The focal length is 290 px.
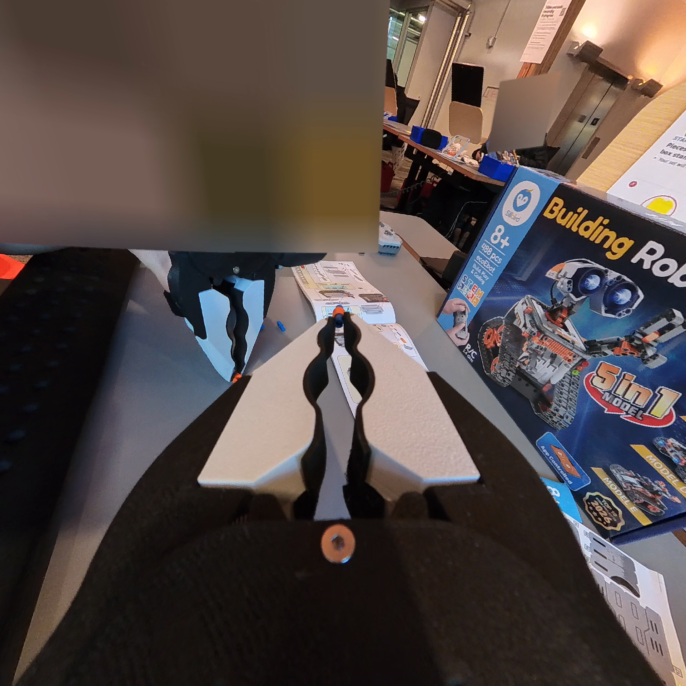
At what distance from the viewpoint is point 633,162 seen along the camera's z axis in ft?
1.083

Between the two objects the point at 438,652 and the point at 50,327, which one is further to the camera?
the point at 50,327

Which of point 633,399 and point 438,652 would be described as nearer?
point 438,652

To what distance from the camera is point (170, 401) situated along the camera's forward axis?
0.853 ft

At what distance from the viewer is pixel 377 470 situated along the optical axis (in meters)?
0.070

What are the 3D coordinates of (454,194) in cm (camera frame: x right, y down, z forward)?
(94.2, -125.6, 242.9)

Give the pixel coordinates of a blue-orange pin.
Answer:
(337, 315)

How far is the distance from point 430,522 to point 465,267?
40.6cm

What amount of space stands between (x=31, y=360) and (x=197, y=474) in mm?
279

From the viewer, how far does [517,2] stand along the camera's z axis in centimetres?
465.2

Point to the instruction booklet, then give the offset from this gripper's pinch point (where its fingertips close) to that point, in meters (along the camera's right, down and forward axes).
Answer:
(345,293), offset (0.006, -0.062, 0.285)

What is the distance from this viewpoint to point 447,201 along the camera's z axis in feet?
8.280

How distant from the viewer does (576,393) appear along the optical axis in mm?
275

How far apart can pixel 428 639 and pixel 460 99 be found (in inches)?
113.46

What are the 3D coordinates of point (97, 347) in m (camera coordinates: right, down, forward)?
(-0.226, 0.004, 0.265)

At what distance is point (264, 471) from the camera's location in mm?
66

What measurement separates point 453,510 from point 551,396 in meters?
0.307

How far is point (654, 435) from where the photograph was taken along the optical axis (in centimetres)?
22.3

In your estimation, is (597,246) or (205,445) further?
(597,246)
